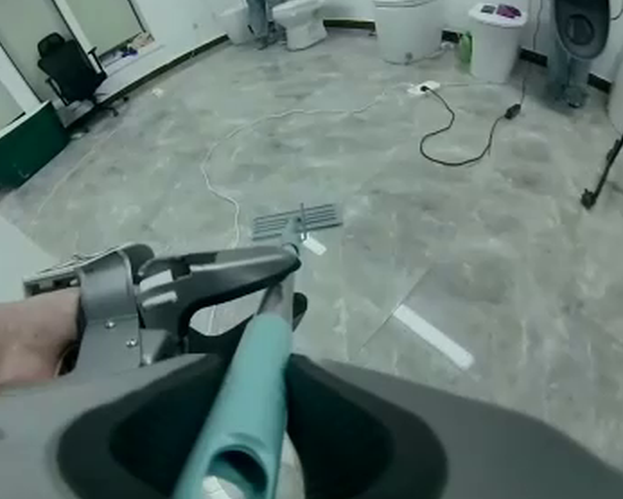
Question: Report the depth value at point (124, 223).
a. 1.2 metres
b. 2.6 metres
Answer: a. 1.2 metres

Question: Between point (458, 385) and point (105, 65), how far is it?
a. 16.3 metres
b. 2.2 metres
c. 4.3 metres
d. 8.3 metres
Answer: c. 4.3 metres

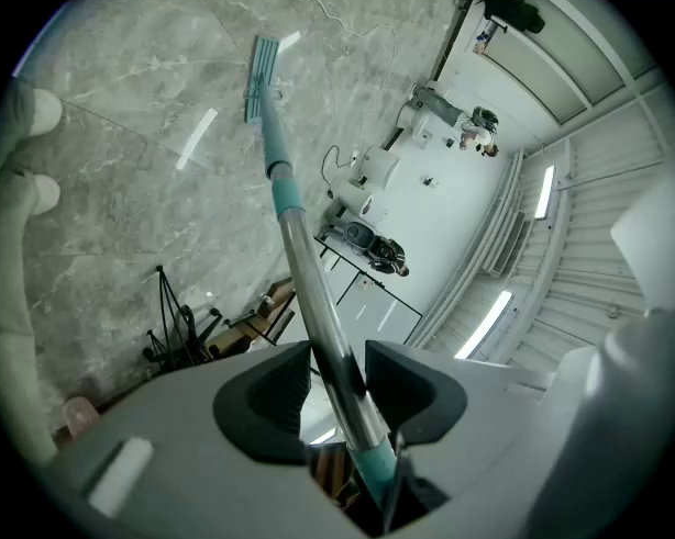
Question: Report the depth value at point (308, 172).
a. 0.8 metres
b. 2.7 metres
c. 1.8 metres
d. 1.2 metres
Answer: d. 1.2 metres

Question: Between point (212, 290) and point (241, 217), how far is it?
a. 1.1 metres
b. 0.6 metres
Answer: b. 0.6 metres

